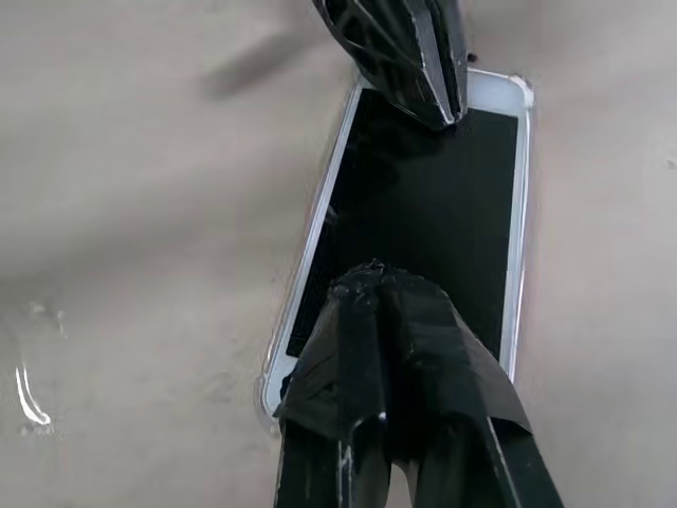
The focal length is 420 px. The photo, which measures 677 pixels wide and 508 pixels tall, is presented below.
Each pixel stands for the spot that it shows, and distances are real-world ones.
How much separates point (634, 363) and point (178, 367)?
4.57 inches

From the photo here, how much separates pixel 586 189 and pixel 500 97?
0.127 ft

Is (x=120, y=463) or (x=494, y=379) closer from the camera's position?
(x=494, y=379)

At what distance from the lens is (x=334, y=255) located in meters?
0.12

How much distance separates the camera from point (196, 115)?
13.3 cm

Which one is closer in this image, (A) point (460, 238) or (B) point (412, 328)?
(B) point (412, 328)

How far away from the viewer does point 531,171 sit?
12.3 cm

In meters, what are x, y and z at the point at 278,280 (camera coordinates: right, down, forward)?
(-0.015, 0.007, 0.116)

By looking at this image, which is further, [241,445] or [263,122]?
[263,122]

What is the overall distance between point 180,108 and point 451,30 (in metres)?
0.09

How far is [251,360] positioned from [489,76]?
0.374ft

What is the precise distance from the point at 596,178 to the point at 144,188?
134mm

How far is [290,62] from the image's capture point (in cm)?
13.9

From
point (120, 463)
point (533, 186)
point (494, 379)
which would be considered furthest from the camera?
point (533, 186)

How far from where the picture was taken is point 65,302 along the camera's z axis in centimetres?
11.3

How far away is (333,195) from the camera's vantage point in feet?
0.40

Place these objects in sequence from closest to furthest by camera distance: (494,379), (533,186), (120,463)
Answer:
(494,379) → (120,463) → (533,186)

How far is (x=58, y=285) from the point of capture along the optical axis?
115 mm

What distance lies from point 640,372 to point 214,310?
111mm

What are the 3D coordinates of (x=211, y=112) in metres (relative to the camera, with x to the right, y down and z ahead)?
(-0.039, -0.045, 0.133)

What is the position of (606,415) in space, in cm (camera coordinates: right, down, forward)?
(6.6, 3.9, 10.0)

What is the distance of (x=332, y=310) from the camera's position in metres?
0.07

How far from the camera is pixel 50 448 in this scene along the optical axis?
10.2cm
